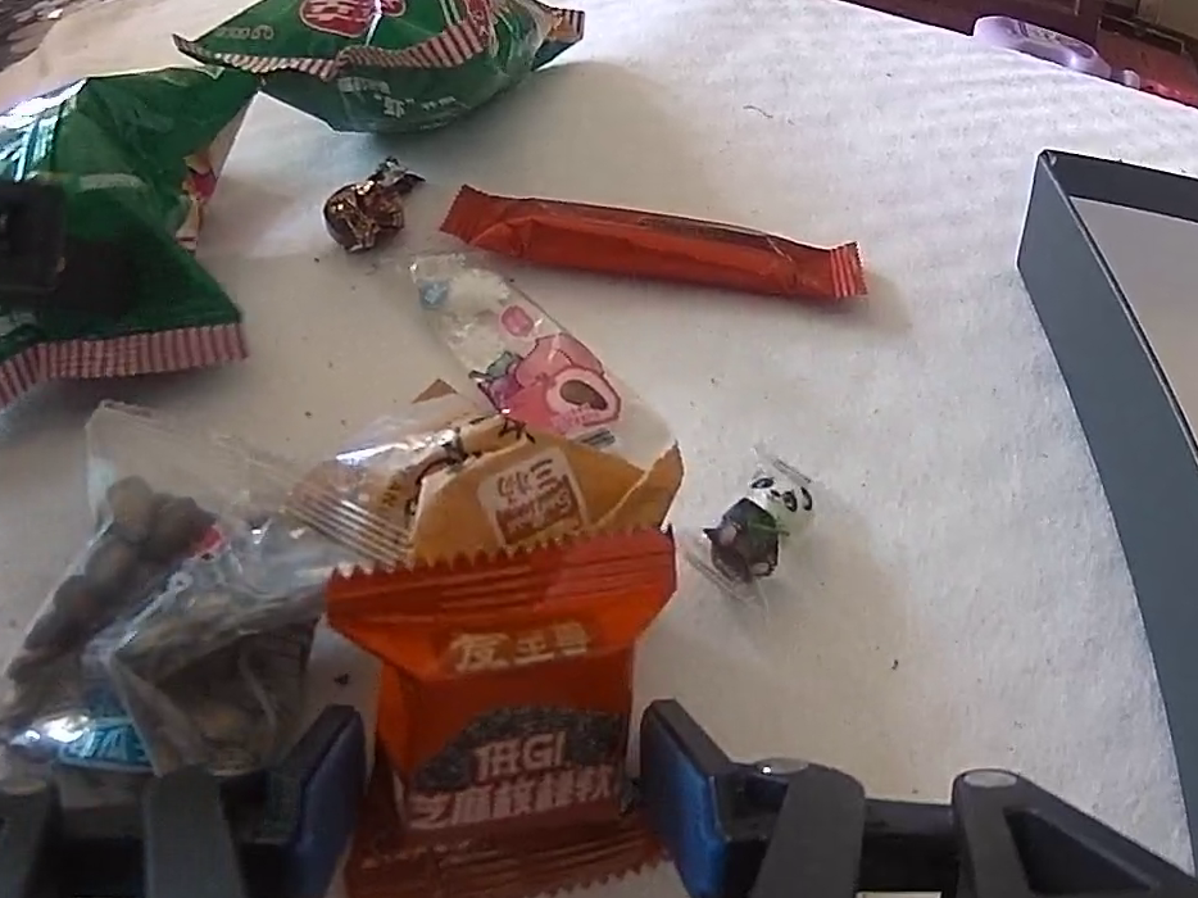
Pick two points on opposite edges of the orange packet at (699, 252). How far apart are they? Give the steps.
True span ~ 12.3 cm
Edge pixels: (446, 216), (863, 276)
Apparent span = sqrt((863 - 446)**2 + (276 - 216)**2) = 421 px
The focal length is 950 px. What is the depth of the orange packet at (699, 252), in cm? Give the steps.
Depth = focal length * true span / apparent span = 950 * 12.3 / 421 = 27.8 cm
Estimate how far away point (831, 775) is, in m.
0.092
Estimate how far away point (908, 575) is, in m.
0.192
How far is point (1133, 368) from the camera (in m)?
0.183
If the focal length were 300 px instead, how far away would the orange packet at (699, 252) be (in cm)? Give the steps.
Depth = focal length * true span / apparent span = 300 * 12.3 / 421 = 8.8 cm
